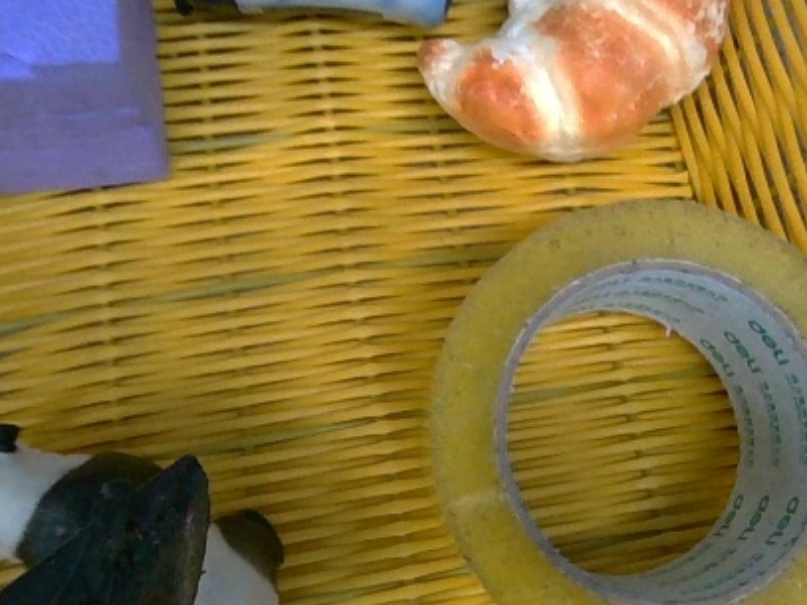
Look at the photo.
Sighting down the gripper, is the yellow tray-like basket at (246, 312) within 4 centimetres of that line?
no
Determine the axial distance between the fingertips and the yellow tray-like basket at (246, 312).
Estimated 12.1 centimetres.
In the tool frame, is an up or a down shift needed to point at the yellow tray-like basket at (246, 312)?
Shift down.
